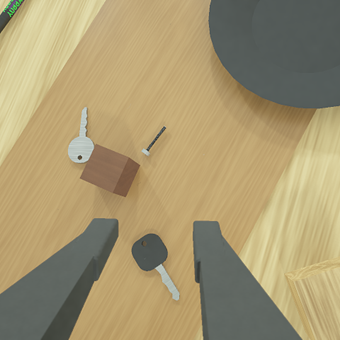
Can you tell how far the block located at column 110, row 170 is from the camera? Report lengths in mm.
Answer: 237 mm
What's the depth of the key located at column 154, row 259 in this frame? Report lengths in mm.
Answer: 243 mm
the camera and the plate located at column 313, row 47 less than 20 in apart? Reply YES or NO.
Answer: YES
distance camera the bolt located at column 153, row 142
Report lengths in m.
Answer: 0.259 m
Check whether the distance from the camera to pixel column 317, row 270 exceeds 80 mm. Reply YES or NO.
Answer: YES
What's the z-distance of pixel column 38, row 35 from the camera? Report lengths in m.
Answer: 0.311 m
